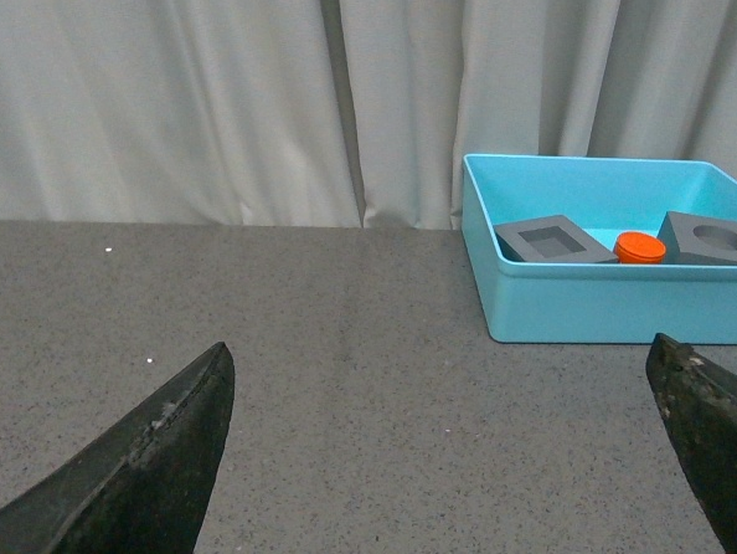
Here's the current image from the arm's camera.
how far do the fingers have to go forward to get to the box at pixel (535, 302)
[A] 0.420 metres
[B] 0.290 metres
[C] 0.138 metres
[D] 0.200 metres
B

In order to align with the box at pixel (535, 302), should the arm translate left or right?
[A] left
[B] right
B

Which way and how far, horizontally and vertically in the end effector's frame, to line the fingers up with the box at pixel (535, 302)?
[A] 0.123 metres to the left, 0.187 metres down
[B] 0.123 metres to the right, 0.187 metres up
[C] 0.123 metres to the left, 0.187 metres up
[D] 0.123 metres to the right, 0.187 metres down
D

